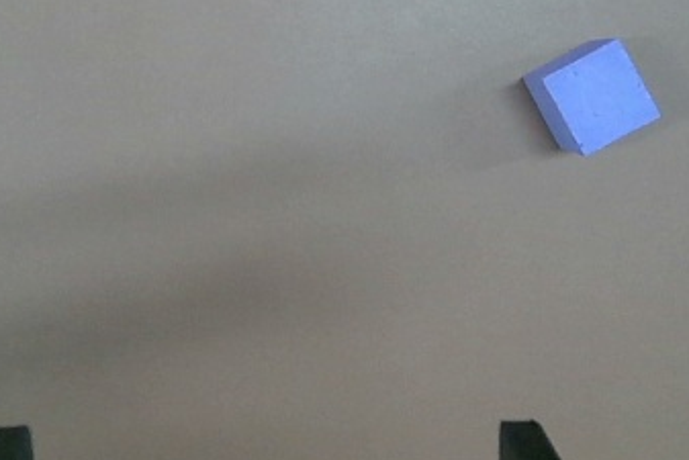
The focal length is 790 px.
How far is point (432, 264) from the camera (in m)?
0.608
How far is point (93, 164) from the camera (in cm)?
60.4
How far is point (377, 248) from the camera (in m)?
0.607
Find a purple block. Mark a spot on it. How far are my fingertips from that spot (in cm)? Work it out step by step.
Where the fingertips would meet: pixel (269, 434), depth ≈ 16.4 cm
Purple block: pixel (589, 97), depth ≈ 53.2 cm
Forward = object depth - fingertip depth = 53.2 - 16.4 = 36.8 cm
Right of the fingertips ≈ 19.1 cm
Down from the fingertips ≈ -9.3 cm
Straight-line distance = √(forward² + right² + down²) = √(36.8² + 19.1² + (-9.3)²) = 42.5 cm
